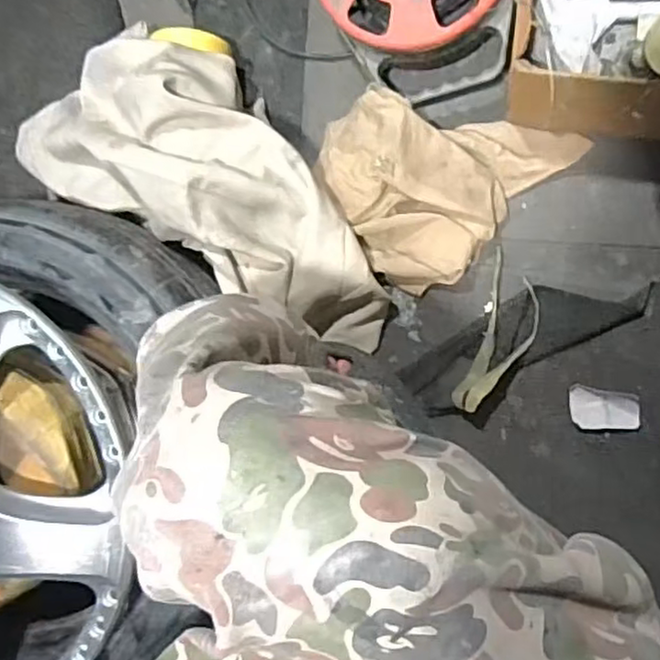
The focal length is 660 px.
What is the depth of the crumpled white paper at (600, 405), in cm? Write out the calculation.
Edges: (568, 409), (640, 409)
True size ≈ 7.7 cm
Size in the image = 640 - 568 = 72 px
Distance = focal length * true size / size in the image = 660 * 7.7 / 72 = 70.6 cm
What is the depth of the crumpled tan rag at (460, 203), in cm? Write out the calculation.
Edges: (415, 295), (577, 135)
True size ≈ 23.9 cm
Size in the image = sqrt((577 - 415)^2 + (295 - 135)^2) = 228 px
Distance = focal length * true size / size in the image = 660 * 23.9 / 228 = 69.2 cm
